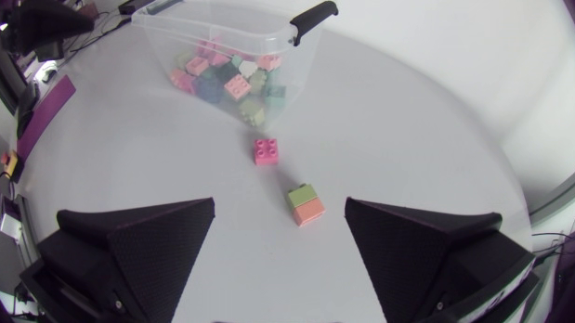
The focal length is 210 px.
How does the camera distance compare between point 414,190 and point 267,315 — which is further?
point 414,190

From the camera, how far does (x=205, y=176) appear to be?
282 mm

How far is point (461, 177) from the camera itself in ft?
1.02

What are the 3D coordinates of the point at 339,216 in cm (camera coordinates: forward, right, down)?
(26.9, 6.9, 7.4)

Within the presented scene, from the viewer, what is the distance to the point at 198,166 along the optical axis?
0.29m

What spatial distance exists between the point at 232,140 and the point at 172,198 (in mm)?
126

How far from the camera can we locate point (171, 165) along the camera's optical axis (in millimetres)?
285

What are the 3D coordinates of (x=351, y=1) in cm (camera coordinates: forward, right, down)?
(41.3, 17.0, -41.1)

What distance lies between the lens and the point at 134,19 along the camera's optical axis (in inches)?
7.92

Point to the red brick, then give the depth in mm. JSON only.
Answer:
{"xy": [266, 151], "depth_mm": 286}

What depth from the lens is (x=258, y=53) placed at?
0.16 metres

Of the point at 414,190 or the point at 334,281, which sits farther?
the point at 414,190

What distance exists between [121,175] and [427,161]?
20.73 inches

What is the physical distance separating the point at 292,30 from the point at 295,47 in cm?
6.0

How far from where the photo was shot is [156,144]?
11.78 inches

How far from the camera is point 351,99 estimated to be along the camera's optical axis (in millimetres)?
373

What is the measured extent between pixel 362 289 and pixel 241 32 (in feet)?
1.04

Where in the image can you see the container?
(300, 48)

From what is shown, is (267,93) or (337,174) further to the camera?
(337,174)
